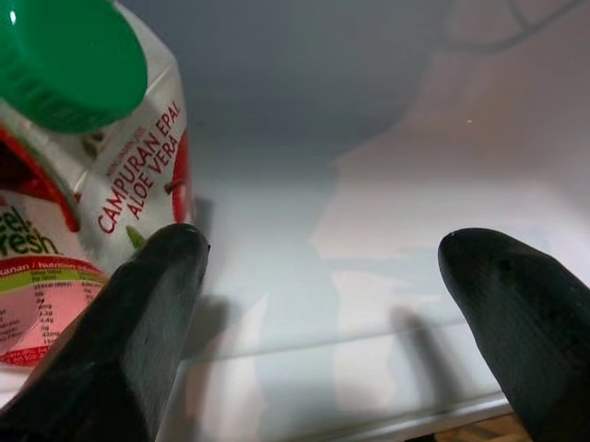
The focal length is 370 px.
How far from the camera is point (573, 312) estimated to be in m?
0.062

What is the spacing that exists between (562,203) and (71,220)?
0.846ft

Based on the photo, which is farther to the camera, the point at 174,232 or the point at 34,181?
the point at 174,232

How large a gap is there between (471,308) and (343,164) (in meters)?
0.148

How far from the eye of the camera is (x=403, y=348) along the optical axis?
0.140 metres

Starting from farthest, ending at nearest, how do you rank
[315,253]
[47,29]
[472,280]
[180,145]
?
[315,253]
[180,145]
[472,280]
[47,29]

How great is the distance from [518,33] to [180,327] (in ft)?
0.891

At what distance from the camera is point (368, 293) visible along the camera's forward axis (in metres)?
0.158

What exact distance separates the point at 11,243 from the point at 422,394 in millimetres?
128

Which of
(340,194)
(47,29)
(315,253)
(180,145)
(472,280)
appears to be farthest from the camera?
(340,194)

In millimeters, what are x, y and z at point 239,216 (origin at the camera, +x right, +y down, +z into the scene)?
(-26, 0, 177)

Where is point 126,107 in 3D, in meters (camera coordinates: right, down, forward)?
(-0.035, -0.023, 0.078)

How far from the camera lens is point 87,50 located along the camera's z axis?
2.76 inches

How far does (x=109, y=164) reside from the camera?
0.091 m

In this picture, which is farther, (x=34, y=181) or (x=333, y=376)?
(x=333, y=376)

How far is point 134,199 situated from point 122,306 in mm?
44

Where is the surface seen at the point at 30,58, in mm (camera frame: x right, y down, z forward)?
(-43, -26, 61)

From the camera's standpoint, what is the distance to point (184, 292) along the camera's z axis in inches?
3.33

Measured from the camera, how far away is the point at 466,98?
0.259 m

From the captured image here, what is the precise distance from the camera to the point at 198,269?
0.096 m

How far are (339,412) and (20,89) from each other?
0.387 ft

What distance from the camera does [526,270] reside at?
0.071 meters

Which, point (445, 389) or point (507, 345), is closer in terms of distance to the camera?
point (507, 345)
